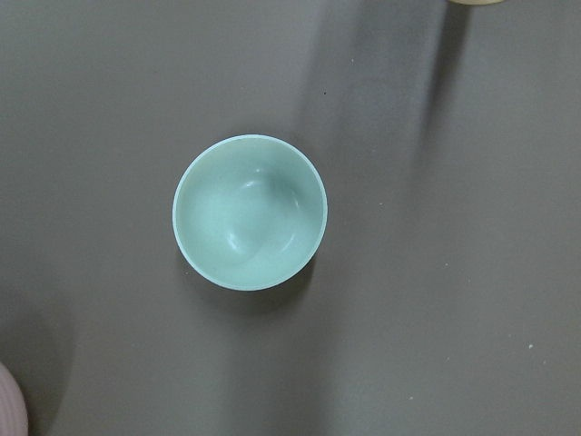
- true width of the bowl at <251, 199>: 14 cm
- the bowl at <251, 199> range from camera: 41 cm
